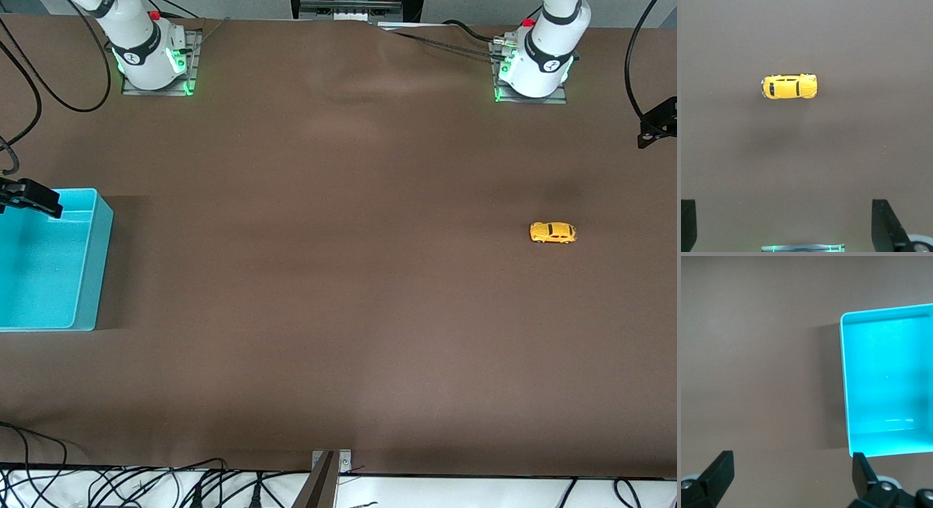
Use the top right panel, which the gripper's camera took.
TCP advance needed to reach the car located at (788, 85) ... 16.3 in
